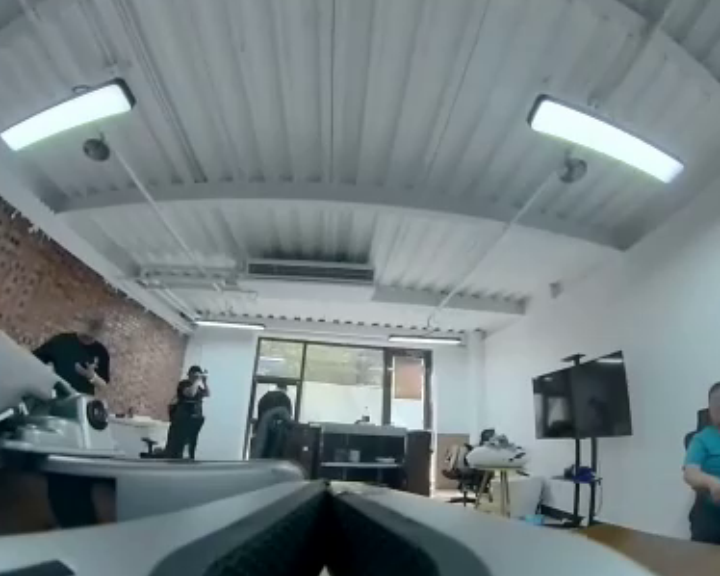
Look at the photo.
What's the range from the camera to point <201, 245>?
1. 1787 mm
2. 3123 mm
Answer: 2
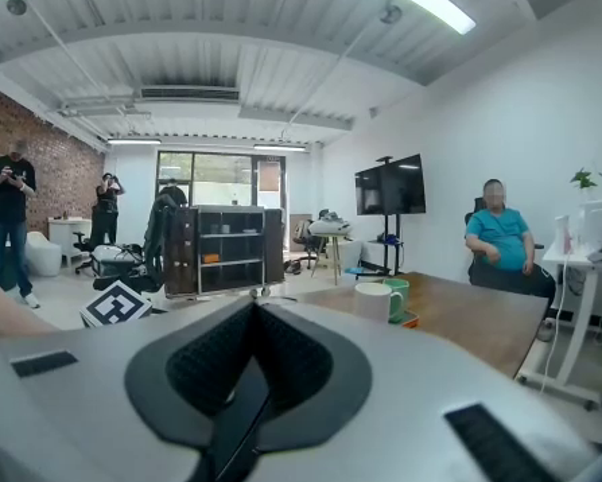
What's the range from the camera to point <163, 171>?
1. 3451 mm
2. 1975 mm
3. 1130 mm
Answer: 1
